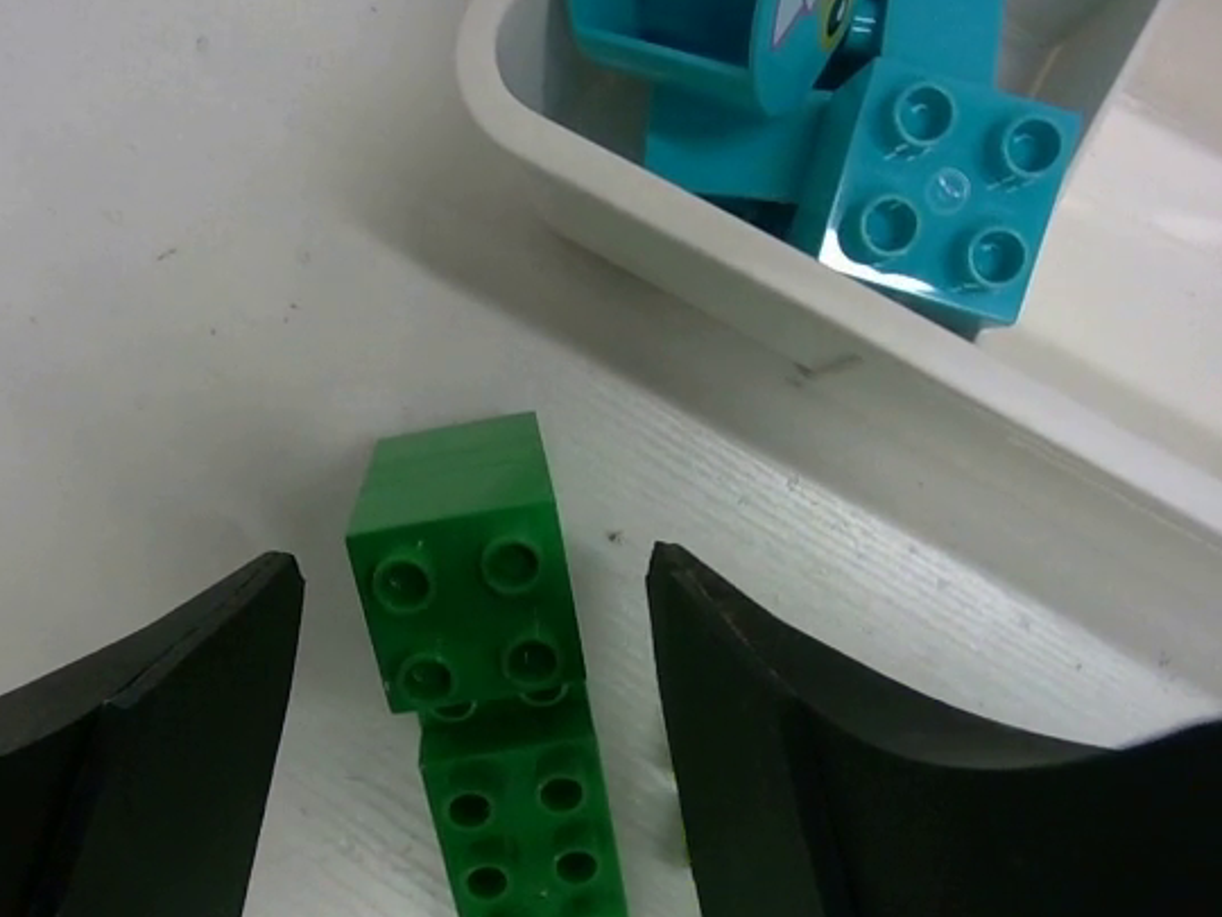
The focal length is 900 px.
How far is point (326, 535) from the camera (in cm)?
18.4
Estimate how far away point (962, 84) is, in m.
0.12
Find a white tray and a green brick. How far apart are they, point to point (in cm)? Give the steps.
White tray: at (1051, 451), depth ~ 12.3 cm
Green brick: at (512, 773), depth ~ 15.0 cm
Gap across the image ~ 9.2 cm
Depth gap = 15.0 - 12.3 = 2.7 cm
Straight-line distance = sqrt(gap across the image**2 + depth gap**2) = sqrt(9.2**2 + 2.7**2) = 9.6 cm
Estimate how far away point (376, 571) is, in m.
0.13
